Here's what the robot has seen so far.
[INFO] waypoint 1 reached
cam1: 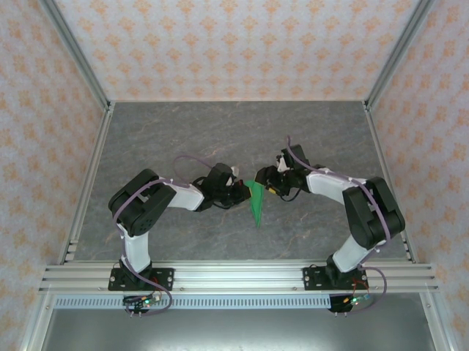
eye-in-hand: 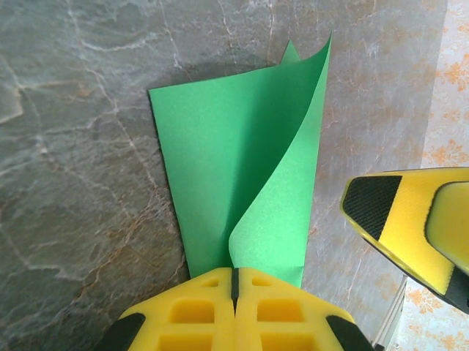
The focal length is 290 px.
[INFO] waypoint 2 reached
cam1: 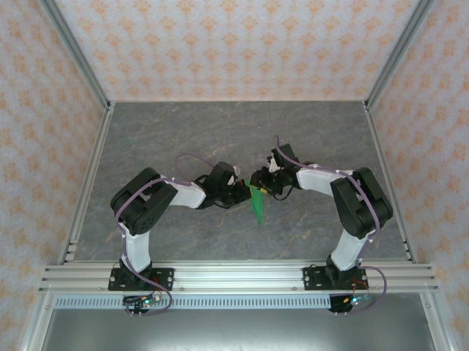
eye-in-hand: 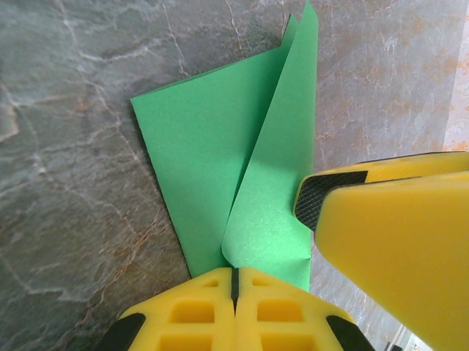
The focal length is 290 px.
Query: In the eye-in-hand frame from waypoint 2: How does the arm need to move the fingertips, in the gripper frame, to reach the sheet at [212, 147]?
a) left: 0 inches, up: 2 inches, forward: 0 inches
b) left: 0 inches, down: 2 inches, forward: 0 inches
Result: a)
